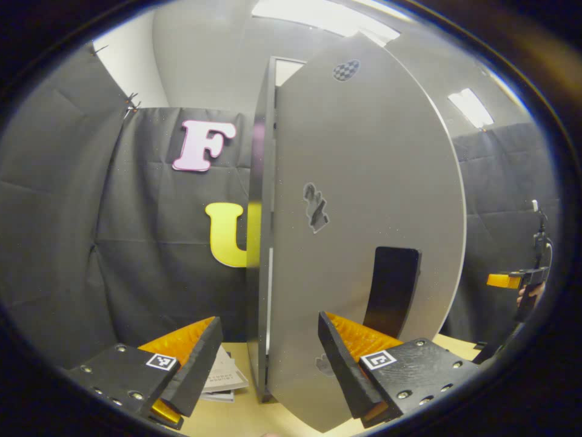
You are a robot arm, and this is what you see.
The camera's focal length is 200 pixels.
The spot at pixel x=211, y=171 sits 0.984 m from the camera.
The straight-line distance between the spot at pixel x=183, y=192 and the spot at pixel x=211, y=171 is 0.214 m.
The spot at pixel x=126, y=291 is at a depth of 0.595 m.
